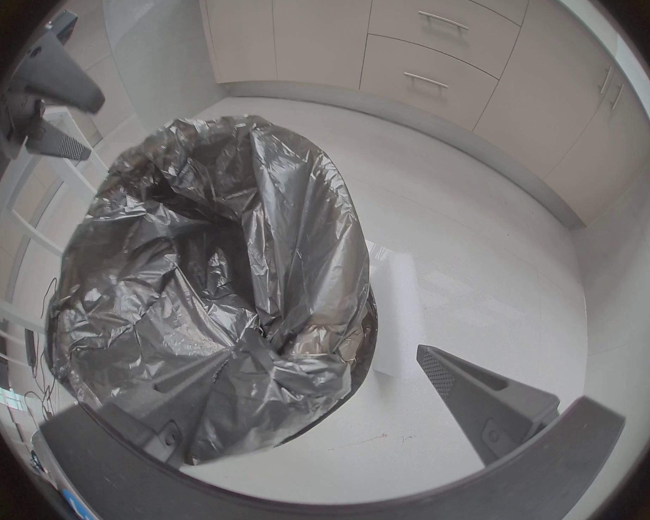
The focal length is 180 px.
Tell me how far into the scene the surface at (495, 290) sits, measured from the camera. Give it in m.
About 0.332 m from the camera.
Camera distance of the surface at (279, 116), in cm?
61.5 cm from the camera.
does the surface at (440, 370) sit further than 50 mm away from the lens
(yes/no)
Yes.
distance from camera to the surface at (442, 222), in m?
Roughly 0.406 m.
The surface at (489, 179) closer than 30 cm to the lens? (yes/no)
No.
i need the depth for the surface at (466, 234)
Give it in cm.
Approximately 39.4 cm.
